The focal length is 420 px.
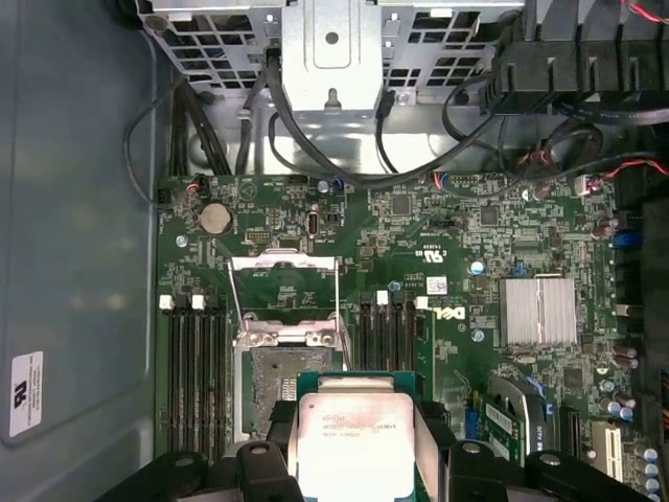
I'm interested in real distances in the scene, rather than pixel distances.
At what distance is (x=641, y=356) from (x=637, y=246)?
0.069 metres

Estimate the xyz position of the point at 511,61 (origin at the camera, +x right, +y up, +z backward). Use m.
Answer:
(0.089, 0.096, -0.203)

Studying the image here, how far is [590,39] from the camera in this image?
204 millimetres

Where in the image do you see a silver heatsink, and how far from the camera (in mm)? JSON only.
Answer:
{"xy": [538, 312], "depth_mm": 259}

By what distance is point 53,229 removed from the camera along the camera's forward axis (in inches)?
7.00

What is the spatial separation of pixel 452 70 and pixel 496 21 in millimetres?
51

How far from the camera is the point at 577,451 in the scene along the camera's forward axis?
0.256 metres

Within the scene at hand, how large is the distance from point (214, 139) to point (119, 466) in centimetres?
21.3

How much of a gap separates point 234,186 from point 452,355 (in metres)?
0.181

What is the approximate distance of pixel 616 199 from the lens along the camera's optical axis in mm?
272

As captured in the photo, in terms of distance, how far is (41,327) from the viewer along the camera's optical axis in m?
0.172

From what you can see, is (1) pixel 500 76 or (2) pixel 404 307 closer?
(1) pixel 500 76

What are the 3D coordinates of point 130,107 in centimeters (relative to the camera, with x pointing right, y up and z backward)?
(-12.0, 8.9, -24.5)

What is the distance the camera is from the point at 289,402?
15.1cm

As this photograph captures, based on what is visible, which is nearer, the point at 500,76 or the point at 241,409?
the point at 500,76

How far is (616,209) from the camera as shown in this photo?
0.893ft

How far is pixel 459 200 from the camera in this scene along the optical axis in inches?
10.85

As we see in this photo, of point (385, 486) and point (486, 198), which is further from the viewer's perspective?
point (486, 198)

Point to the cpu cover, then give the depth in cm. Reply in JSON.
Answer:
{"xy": [285, 299], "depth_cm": 27.3}
